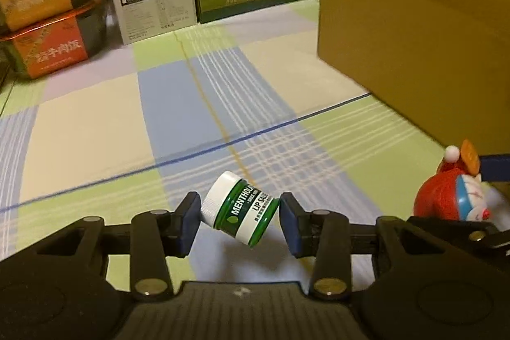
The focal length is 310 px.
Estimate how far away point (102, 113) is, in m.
0.316
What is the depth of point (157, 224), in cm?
9.7
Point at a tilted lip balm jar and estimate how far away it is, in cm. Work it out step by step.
Pixel: (239, 212)
Edge pixels: (208, 192), (268, 225)
Size in the image = sqrt((268 - 208)^2 + (225 - 192)^2) = 68 px
Real size ≈ 3.1 cm
Depth = focal length * real size / size in the image = 310 * 3.1 / 68 = 14.1 cm
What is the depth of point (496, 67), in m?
0.171
